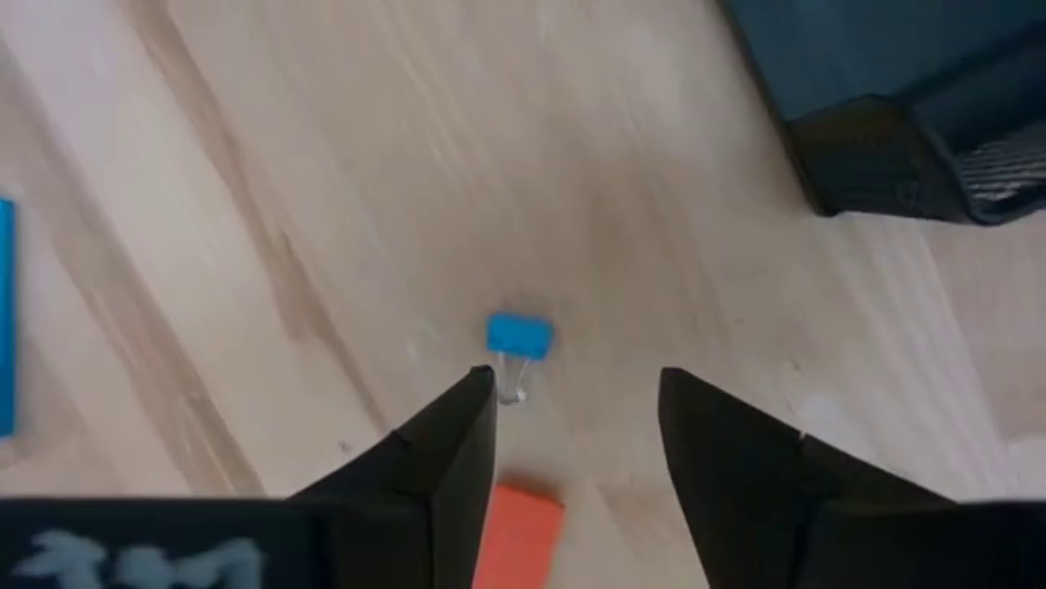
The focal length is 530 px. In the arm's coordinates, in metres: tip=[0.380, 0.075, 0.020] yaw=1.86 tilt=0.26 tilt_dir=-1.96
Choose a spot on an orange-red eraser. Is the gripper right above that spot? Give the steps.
Orange-red eraser: at (525, 516)
Going straight down, the gripper lands at: (587, 352)
Offset right in the image ~ -0.014 m
Offset up in the image ~ -0.044 m
Image right, in the arm's axes = (cos(yaw), sin(yaw)) = (cos(1.86), sin(1.86)) = (-0.285, 0.958)
Image up, in the arm's axes = (-sin(yaw), cos(yaw)) = (-0.958, -0.285)
Move = offset right * image right + offset up * image up = -0.014 * (-0.285, 0.958) + (-0.044) * (-0.958, -0.285) = (0.046, -0.001) m
Target = tip + move = (0.380, 0.075) + (0.046, -0.001) = (0.426, 0.074) m
Distance to move = sqrt(0.046**2 + (-0.001)**2) = 0.046 m
Lined up (within 0.02 m)? 0.046 >= 0.02, so no
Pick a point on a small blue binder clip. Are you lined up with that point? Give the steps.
Small blue binder clip: at (517, 332)
Going straight down, the gripper lands at: (587, 352)
Offset right in the image ~ -0.018 m
Offset up in the image ~ 0.004 m
Image right, in the arm's axes = (cos(yaw), sin(yaw)) = (cos(1.86), sin(1.86)) = (-0.285, 0.958)
Image up, in the arm's axes = (-sin(yaw), cos(yaw)) = (-0.958, -0.285)
Move = offset right * image right + offset up * image up = -0.018 * (-0.285, 0.958) + 0.004 * (-0.958, -0.285) = (0.001, -0.018) m
Target = tip + move = (0.380, 0.075) + (0.001, -0.018) = (0.381, 0.057) m
Distance to move = sqrt(0.001**2 + (-0.018)**2) = 0.018 m
Lined up (within 0.02 m)? 0.018 < 0.02, so yes
